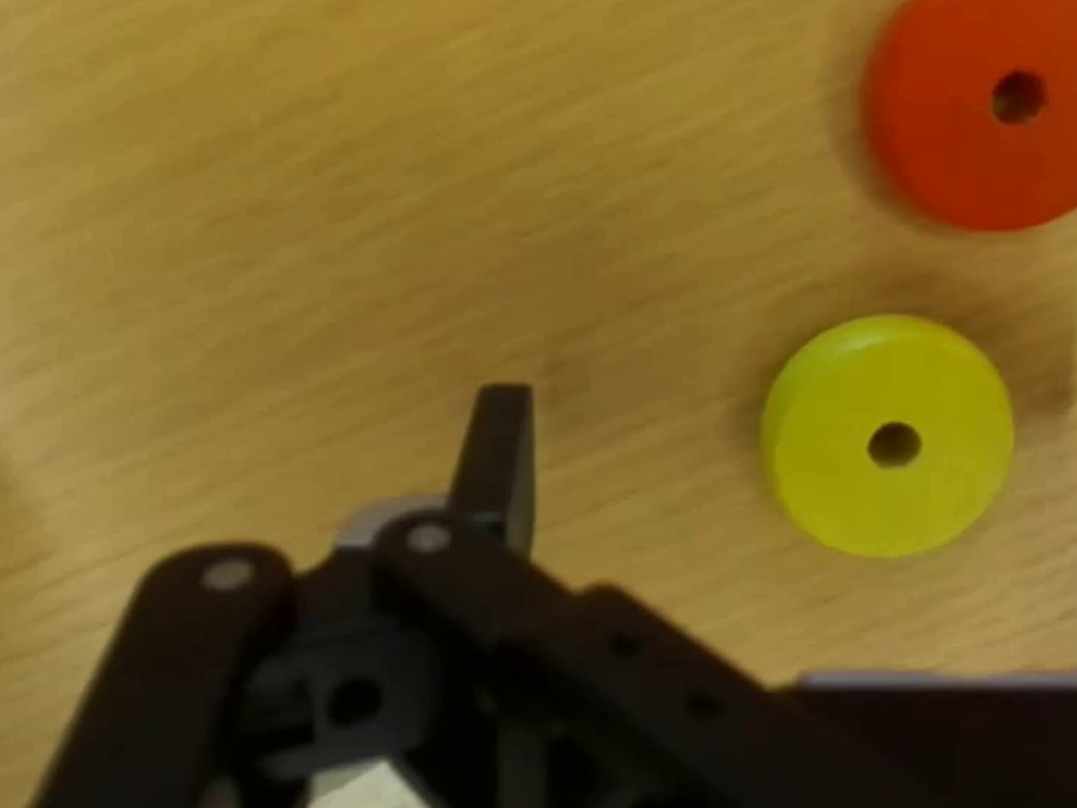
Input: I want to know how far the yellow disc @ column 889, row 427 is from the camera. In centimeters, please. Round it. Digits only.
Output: 17
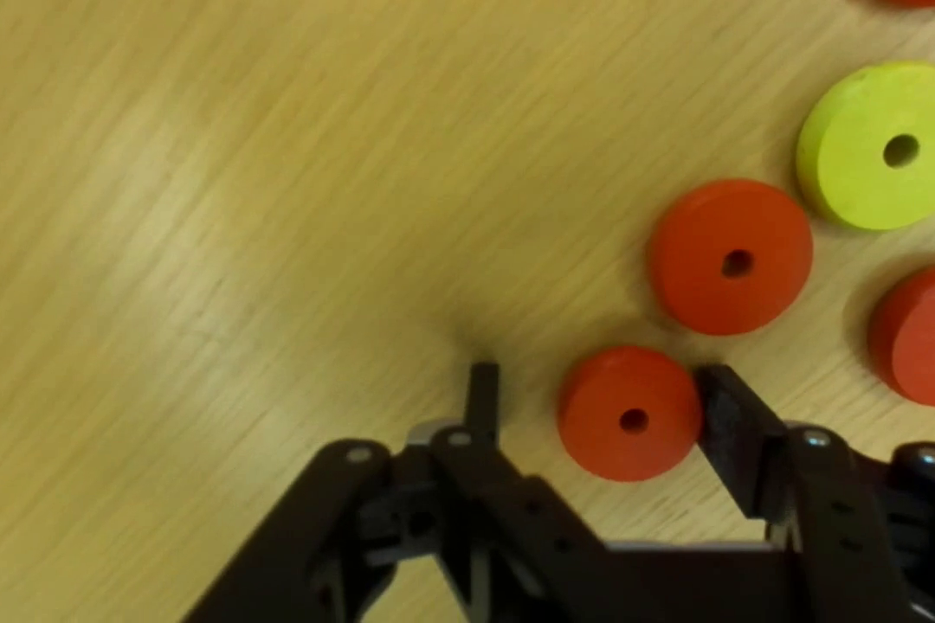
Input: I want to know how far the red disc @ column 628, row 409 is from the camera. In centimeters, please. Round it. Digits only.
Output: 16
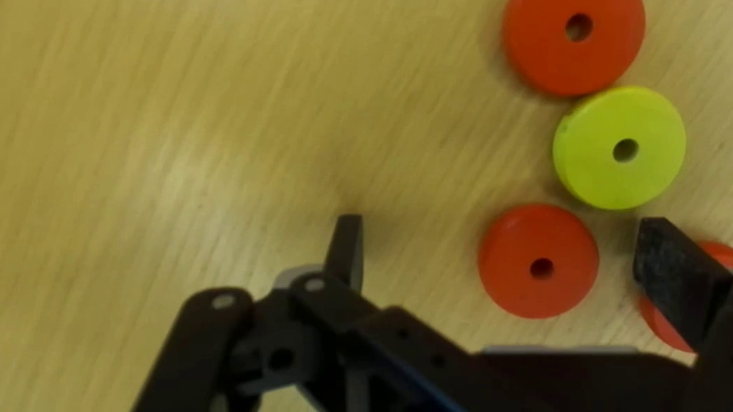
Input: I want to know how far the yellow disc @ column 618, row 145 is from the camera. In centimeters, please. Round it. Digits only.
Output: 15
